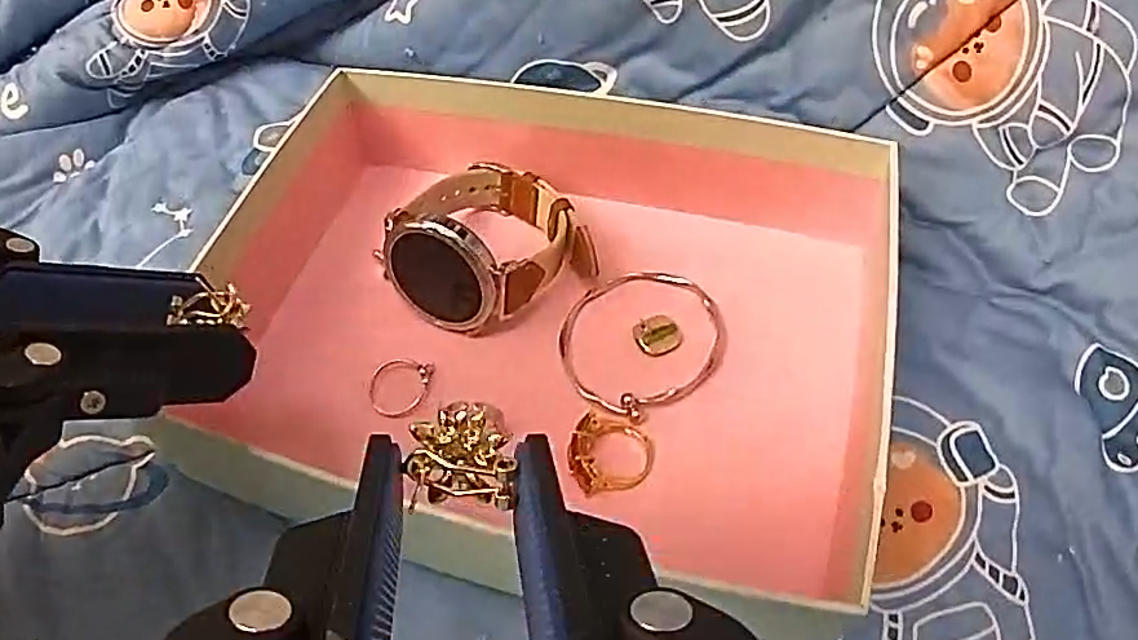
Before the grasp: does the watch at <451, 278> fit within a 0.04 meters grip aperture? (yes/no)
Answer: No
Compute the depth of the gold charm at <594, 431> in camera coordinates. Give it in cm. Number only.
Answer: 22.5
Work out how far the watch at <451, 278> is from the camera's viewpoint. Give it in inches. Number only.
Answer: 9.6
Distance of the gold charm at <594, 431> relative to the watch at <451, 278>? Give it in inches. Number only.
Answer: 2.5
